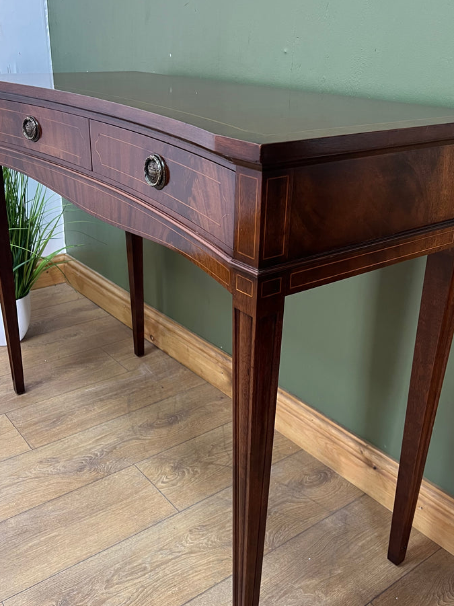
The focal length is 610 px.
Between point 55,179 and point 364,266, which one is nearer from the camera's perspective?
point 364,266

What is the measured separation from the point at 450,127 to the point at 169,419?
1.04 meters

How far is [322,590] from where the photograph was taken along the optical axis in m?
1.09

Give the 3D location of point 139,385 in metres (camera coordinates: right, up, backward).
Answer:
(-0.25, -0.23, -1.71)

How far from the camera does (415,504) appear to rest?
3.58 feet

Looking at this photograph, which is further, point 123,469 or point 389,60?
point 123,469

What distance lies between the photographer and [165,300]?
1851 millimetres

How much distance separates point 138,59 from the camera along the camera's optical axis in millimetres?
1656

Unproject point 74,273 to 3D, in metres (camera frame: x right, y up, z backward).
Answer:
(-0.58, 0.11, -2.31)

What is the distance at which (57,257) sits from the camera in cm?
238

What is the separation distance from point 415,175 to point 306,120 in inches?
6.3

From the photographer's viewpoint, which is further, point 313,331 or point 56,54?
point 56,54

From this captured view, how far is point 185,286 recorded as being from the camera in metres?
1.74

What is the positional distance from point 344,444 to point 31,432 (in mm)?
764

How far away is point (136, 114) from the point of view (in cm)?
82

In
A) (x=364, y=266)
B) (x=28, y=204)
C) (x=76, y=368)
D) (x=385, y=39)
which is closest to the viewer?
(x=364, y=266)

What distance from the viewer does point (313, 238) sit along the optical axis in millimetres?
720

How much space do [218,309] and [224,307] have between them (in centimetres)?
3

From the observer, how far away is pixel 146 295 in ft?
6.34

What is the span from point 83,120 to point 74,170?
109 millimetres

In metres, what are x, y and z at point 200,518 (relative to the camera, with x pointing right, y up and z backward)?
(-0.06, -0.45, -1.25)

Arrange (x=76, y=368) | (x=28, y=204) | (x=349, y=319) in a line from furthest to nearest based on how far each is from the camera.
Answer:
1. (x=28, y=204)
2. (x=76, y=368)
3. (x=349, y=319)

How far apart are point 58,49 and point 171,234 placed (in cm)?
147
